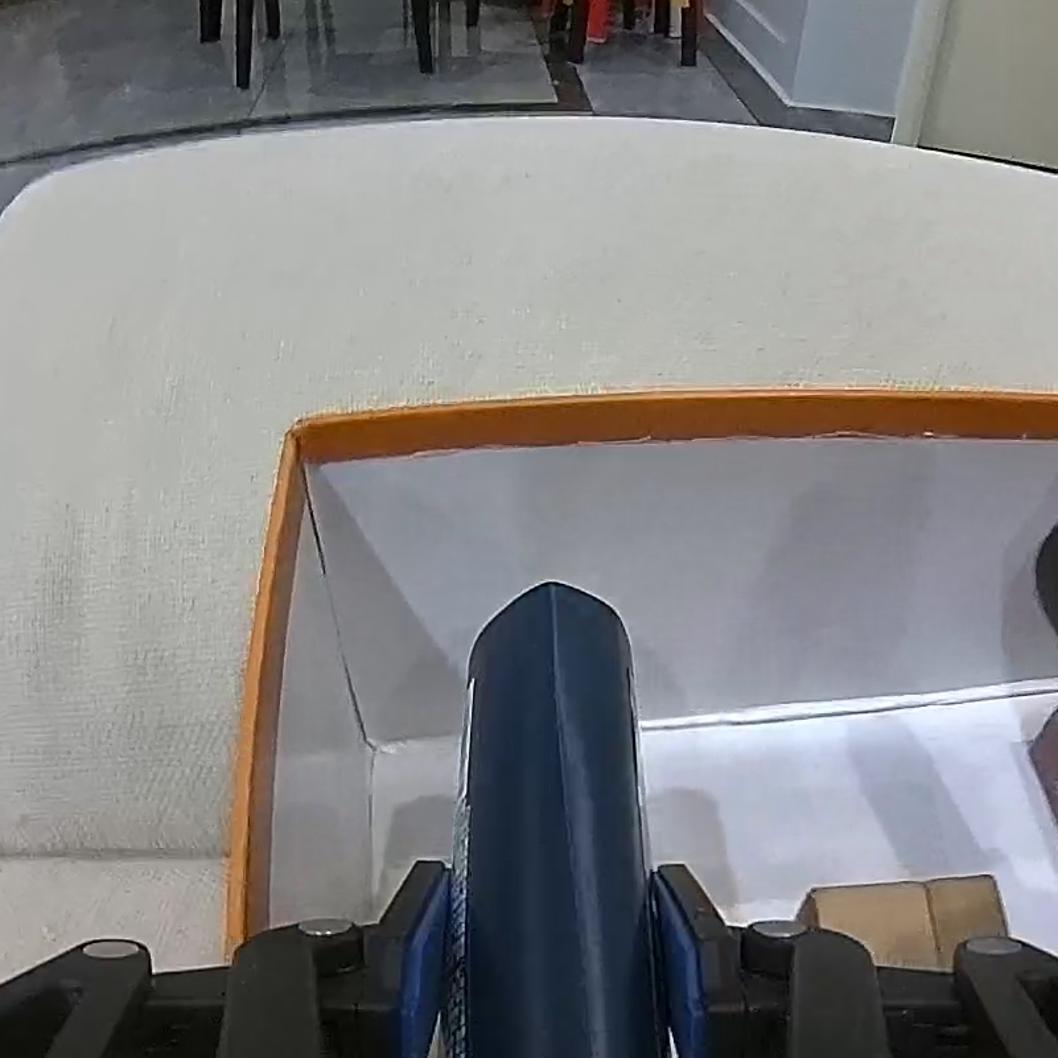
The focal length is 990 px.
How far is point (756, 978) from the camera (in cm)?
10.6
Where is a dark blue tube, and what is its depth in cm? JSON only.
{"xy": [554, 1030], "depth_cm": 11.0}
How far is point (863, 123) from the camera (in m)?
1.53
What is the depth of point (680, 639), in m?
0.26
